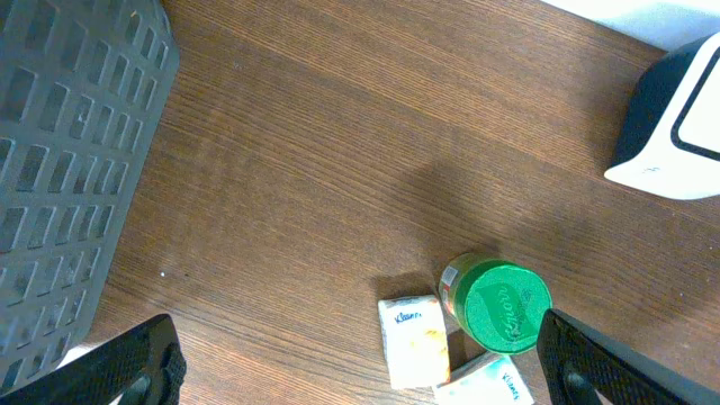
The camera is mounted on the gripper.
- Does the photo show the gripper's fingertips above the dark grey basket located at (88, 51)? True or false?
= false
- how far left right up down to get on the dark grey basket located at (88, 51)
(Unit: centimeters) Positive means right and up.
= -16.4, 5.9
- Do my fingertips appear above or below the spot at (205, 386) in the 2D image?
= above
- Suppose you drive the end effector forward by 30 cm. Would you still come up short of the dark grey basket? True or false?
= false
